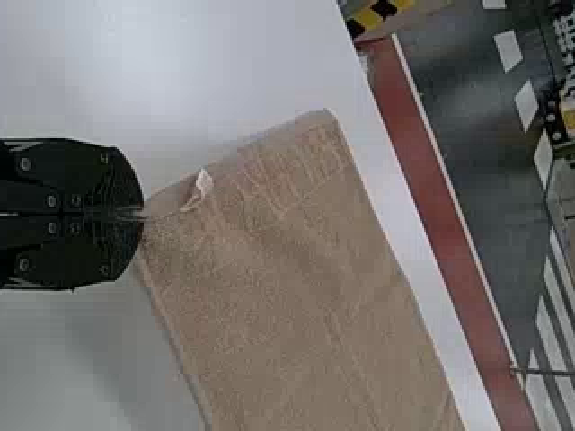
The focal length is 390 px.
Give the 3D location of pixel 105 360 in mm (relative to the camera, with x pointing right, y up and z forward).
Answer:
(-129, -102, 268)

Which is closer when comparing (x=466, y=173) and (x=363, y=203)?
(x=363, y=203)

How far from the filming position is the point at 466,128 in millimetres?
3711

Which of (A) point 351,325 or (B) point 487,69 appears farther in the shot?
(B) point 487,69

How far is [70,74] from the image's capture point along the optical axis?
0.280 m

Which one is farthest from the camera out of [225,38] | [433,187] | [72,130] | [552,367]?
[552,367]

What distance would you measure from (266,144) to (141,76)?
13.0 centimetres

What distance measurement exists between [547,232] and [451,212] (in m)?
3.502

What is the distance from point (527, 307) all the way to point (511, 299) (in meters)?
0.514

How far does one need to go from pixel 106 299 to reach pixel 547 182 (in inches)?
293.58

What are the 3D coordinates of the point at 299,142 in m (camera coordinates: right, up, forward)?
(0.012, 0.077, 0.413)

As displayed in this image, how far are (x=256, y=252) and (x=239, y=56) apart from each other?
0.206 meters

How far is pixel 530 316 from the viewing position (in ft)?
13.150

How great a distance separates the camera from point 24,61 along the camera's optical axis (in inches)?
10.22

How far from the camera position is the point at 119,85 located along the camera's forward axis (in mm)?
305

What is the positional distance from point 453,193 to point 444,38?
1.730 metres

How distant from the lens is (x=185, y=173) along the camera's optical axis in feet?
1.081

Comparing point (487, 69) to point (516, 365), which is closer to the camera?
point (516, 365)

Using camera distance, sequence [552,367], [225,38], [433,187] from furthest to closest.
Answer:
[552,367], [433,187], [225,38]

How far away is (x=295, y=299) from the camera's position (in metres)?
0.373

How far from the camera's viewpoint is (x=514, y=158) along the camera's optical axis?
500.6 cm

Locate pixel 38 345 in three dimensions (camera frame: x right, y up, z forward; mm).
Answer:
(-160, -84, 242)

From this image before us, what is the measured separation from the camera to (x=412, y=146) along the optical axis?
2.674 metres
